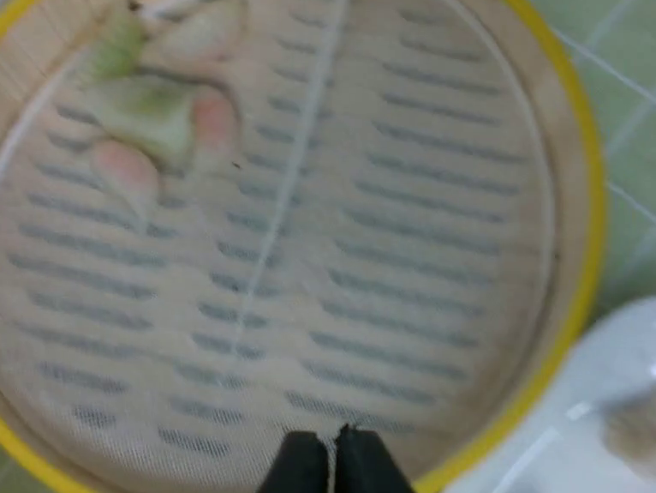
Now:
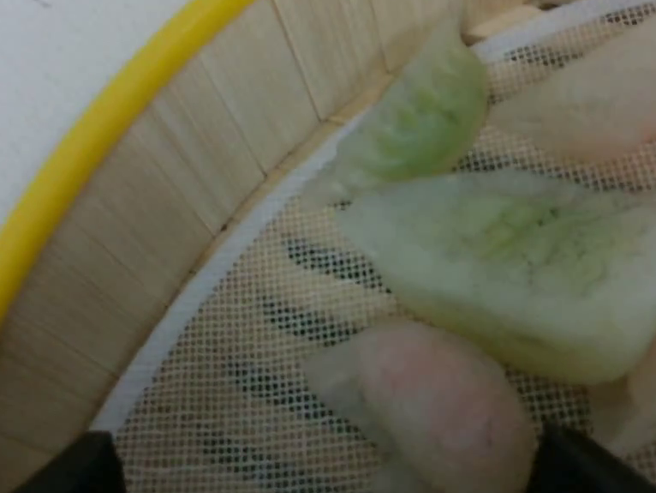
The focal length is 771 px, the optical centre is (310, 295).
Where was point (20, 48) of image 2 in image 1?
out of view
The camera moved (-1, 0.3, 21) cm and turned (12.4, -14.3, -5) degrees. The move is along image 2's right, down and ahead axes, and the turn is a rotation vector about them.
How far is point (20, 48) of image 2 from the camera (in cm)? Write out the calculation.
Same point in image 1: out of view, so can't triangulate
Depth ≈ 13.2 cm
